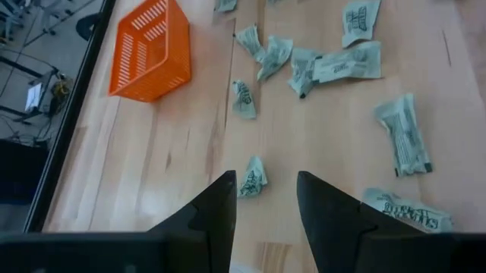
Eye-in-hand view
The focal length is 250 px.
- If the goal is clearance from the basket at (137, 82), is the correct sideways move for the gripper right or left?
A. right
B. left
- A.
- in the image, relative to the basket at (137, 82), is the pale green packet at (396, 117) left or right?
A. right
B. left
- A.
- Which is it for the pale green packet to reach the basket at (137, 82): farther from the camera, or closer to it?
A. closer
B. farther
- B.
